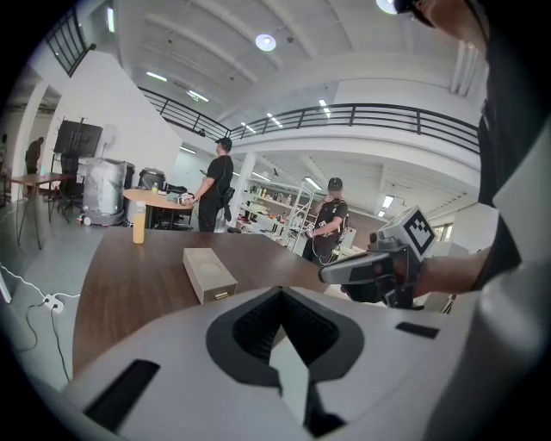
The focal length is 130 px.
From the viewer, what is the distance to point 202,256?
46.6 cm

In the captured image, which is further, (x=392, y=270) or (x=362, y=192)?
(x=362, y=192)

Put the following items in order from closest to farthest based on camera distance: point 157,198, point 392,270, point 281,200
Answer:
point 392,270
point 157,198
point 281,200

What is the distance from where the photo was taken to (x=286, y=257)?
3.092 ft

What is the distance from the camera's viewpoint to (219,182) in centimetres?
158.2

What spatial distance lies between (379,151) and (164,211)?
4022mm

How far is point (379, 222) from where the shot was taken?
510.5cm

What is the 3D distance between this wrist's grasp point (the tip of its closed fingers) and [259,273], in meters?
0.552

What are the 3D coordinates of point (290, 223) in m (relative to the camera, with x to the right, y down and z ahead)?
(0.269, 0.039, 2.625)

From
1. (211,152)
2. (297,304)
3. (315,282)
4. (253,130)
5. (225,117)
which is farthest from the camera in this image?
(225,117)

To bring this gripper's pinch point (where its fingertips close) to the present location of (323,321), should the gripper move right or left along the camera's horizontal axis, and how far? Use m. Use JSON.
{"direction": "right", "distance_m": 0.018}

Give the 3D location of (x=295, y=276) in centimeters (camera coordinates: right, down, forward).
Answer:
(10.3, 31.1, 69.5)

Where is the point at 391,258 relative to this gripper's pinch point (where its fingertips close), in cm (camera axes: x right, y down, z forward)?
(15.5, 0.0, 3.8)

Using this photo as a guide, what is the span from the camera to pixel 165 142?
238.5cm

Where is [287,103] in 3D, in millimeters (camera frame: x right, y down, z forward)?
(397, -4796, 4218)

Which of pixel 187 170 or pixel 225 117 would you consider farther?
pixel 225 117

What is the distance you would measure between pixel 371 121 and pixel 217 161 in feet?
9.323

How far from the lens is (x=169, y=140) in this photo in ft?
7.996

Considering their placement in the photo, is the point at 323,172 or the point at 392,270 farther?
the point at 323,172

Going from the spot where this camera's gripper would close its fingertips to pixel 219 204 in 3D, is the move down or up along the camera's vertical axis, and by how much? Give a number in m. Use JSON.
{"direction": "up", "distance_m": 0.292}

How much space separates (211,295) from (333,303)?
14.94 inches

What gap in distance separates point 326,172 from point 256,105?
14.847 ft

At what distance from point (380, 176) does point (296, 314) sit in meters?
3.879

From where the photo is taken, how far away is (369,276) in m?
0.154

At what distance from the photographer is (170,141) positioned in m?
2.479

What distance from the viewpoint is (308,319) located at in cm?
7.2

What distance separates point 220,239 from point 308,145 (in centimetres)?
241.0
